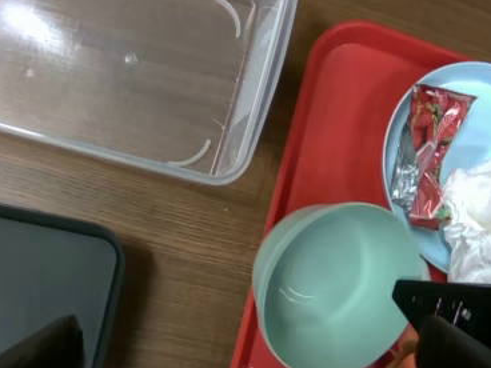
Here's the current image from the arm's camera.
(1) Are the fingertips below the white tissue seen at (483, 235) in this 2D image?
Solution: Yep.
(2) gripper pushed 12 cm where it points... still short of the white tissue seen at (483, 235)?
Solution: Yep.
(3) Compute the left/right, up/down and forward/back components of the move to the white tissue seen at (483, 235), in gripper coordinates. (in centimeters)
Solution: 16.5 cm to the right, 9.6 cm down, 19.2 cm forward.
